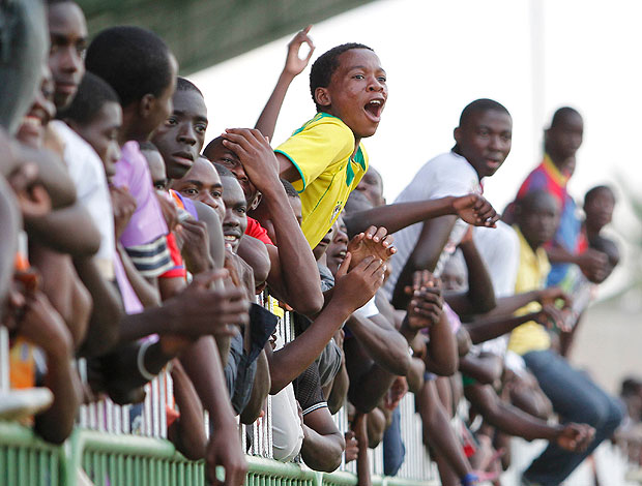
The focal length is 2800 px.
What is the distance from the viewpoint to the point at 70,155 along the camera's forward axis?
697 cm

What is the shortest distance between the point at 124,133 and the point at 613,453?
21.2m

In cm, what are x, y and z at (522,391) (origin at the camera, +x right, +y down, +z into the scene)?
(156, 115, 2167)

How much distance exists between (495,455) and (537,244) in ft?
5.82

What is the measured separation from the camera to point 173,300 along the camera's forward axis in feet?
23.4

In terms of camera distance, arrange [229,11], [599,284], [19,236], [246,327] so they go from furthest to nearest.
[229,11], [599,284], [246,327], [19,236]

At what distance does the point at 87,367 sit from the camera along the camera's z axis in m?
7.61

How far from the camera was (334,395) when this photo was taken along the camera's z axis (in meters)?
12.8

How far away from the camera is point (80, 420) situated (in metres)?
7.66

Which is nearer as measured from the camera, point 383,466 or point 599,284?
point 383,466

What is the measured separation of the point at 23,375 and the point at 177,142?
3147 millimetres

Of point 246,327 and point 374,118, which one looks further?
point 374,118

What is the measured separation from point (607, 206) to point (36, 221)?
1805 cm

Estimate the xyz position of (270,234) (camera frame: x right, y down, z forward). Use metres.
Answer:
(-0.21, -0.04, 11.74)

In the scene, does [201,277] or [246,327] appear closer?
[201,277]

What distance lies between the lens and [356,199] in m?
14.9

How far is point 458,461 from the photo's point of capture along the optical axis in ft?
56.2

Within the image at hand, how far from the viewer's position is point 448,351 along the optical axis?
1499 centimetres

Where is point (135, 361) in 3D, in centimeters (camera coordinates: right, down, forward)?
(-50, 32, 750)

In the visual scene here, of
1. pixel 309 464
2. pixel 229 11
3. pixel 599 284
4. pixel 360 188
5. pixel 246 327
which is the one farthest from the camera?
pixel 229 11

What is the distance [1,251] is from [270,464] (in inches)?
210

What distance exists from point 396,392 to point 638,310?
55.5m

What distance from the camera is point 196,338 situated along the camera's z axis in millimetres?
7152
